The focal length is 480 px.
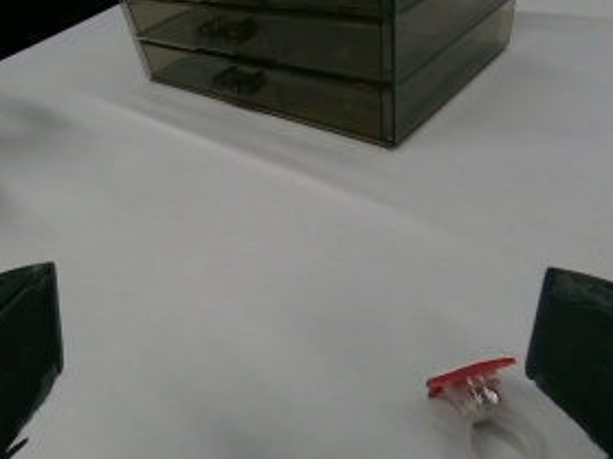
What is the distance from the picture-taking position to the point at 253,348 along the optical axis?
18.1cm

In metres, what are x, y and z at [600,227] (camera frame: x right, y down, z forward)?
(0.114, -0.001, 0.202)

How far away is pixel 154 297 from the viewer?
0.681ft

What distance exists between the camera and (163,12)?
1.059 feet

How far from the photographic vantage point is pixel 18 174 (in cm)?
31.1

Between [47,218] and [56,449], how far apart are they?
5.94 inches

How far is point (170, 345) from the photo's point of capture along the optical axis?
18.6 centimetres

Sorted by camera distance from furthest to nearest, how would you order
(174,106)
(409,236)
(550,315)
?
(174,106), (409,236), (550,315)

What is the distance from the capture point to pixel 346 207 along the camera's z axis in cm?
23.3

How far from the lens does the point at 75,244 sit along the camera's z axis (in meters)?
0.243

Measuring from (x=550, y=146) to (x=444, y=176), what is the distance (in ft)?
0.173

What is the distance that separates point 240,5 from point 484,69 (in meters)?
0.154

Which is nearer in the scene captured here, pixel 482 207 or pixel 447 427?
pixel 447 427

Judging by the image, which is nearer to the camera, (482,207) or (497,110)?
(482,207)

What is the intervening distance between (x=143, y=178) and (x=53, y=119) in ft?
0.490

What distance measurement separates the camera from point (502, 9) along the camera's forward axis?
304 millimetres

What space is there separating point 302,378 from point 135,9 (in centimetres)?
30.3

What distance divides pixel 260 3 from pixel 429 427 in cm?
22.4

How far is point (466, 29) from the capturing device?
0.279m

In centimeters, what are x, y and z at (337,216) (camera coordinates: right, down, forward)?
(1.4, -0.6, 22.9)

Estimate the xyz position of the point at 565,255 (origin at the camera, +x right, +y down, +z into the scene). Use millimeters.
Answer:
(97, 10, 194)

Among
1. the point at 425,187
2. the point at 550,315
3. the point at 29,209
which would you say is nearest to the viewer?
the point at 550,315
